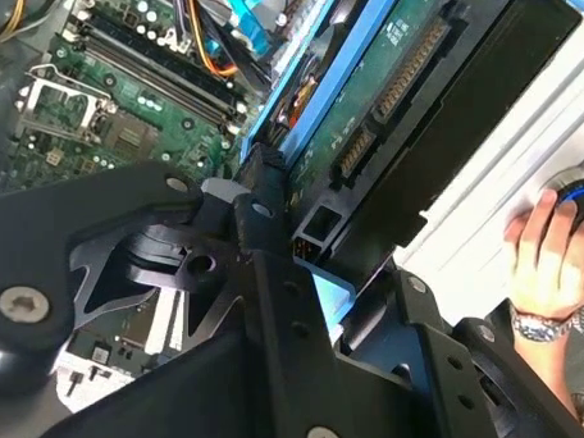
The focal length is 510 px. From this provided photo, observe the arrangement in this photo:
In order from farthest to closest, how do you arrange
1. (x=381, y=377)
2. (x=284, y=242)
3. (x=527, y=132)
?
(x=527, y=132) → (x=284, y=242) → (x=381, y=377)

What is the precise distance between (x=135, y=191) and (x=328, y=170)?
0.044 meters

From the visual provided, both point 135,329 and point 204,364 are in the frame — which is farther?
point 135,329

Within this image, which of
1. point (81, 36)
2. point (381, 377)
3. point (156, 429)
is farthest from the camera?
point (81, 36)

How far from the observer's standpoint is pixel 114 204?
0.309 feet

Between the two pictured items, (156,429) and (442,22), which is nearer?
(156,429)

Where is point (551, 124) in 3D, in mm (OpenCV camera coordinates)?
(246, -89, 489)

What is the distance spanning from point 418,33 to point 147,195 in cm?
6.4

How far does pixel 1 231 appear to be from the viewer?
0.075 meters

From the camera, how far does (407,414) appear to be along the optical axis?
0.280 feet

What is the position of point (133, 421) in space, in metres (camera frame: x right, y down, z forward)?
(-0.020, 0.025, 0.061)

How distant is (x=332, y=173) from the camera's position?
0.117m

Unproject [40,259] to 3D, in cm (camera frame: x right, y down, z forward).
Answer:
(-3.7, 0.6, 7.4)

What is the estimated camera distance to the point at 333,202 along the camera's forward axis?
11.8 cm

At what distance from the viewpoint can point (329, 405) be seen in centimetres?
7.0

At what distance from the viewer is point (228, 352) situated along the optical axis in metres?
0.079

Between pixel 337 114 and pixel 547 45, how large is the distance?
5.1cm

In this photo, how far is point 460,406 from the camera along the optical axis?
0.271ft

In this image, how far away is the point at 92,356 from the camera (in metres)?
0.406

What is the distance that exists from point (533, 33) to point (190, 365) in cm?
8.5

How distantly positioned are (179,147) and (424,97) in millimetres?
387

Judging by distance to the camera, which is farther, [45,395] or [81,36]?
[81,36]

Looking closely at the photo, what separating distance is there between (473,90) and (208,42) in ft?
1.041
